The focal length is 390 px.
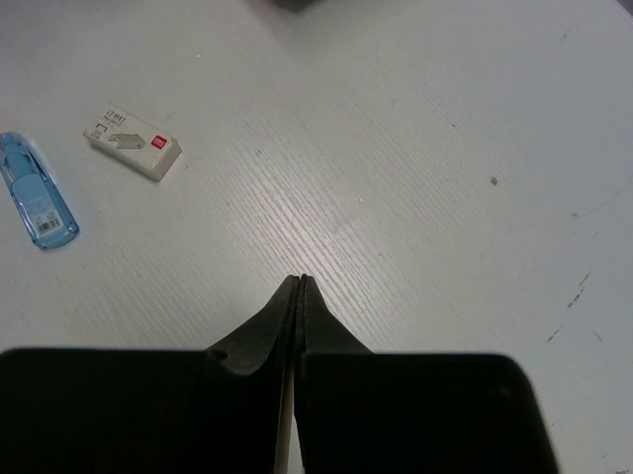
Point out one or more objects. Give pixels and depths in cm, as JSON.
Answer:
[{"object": "eraser", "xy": [133, 141], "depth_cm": 26.2}]

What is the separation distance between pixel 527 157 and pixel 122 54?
33.0cm

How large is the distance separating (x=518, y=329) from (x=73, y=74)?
381 mm

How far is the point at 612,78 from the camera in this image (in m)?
0.343

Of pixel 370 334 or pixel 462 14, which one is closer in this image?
pixel 370 334

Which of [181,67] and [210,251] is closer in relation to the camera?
[210,251]

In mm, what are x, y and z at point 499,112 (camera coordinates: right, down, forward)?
(153, -110, 322)

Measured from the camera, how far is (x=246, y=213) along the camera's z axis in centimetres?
27.9

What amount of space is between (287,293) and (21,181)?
232 millimetres

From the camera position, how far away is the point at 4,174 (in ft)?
0.837

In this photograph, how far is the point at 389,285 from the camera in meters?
0.283

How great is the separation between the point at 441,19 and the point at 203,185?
0.816 ft

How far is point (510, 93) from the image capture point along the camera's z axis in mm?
327

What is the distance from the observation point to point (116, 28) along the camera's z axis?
0.959ft

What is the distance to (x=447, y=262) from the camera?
292 millimetres

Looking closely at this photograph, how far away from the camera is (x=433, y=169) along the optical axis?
304mm

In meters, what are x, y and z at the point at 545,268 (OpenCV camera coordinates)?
(0.179, 0.020, 0.301)

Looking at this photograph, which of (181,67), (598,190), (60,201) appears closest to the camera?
(60,201)
